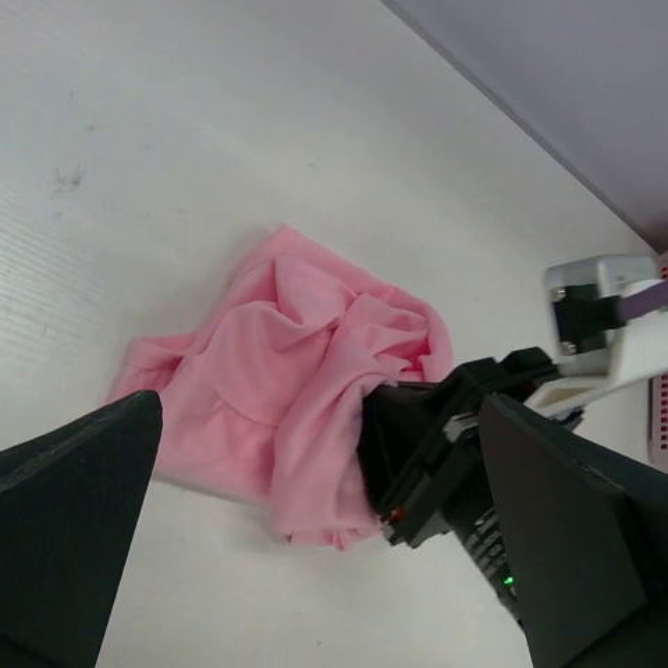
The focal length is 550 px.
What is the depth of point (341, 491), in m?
0.280
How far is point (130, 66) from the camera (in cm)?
32.5
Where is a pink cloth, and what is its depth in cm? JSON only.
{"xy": [263, 388], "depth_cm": 31.3}
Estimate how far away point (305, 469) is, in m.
0.277
